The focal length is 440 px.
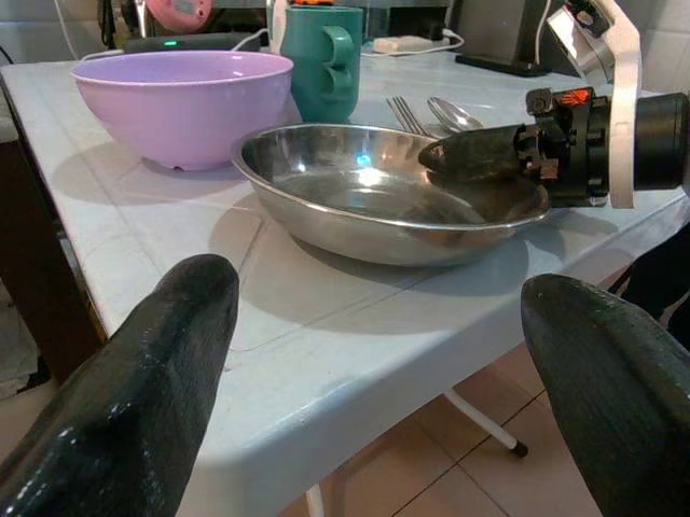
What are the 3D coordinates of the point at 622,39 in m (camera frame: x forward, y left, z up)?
(0.214, -0.133, 0.108)

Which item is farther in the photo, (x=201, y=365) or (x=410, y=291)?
(x=410, y=291)

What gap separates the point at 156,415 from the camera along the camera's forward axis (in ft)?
0.20

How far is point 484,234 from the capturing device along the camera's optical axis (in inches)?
7.21

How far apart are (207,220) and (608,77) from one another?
0.758 ft

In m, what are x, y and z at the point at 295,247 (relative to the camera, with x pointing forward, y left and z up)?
(0.229, 0.029, 0.006)

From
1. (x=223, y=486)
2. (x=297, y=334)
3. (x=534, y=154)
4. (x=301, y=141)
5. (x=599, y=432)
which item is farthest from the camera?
(x=301, y=141)

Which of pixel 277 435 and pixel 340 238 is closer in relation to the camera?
pixel 277 435

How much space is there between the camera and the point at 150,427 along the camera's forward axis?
0.192ft

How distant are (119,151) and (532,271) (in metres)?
0.31

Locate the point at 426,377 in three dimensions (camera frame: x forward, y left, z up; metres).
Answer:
(0.181, -0.031, -0.049)

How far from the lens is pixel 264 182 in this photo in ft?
0.64

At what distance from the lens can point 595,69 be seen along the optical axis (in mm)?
232

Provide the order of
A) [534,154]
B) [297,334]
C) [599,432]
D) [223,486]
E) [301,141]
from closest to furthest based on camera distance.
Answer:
[599,432]
[223,486]
[297,334]
[534,154]
[301,141]

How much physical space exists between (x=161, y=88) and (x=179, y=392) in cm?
22.4

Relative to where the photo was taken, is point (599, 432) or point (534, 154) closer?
point (599, 432)

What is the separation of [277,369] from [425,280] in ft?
0.28

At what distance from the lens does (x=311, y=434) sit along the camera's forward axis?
15.0 cm

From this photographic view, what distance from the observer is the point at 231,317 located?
96 mm

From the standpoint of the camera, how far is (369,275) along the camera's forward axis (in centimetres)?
21.1

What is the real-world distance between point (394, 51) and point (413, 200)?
0.62 metres

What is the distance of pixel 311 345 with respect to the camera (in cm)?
17.1

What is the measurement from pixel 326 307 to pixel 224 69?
0.26 metres
